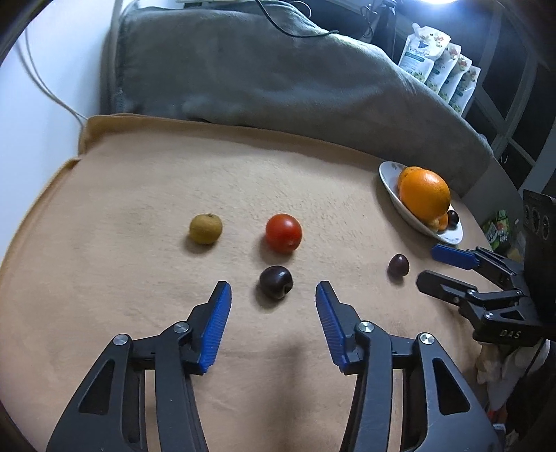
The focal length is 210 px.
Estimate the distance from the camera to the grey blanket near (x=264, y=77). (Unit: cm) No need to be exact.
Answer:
approx. 22cm
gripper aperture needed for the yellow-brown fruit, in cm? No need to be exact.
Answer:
approx. 3cm
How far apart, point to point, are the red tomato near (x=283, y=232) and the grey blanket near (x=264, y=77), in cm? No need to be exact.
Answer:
approx. 21cm
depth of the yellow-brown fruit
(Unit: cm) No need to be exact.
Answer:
approx. 15cm
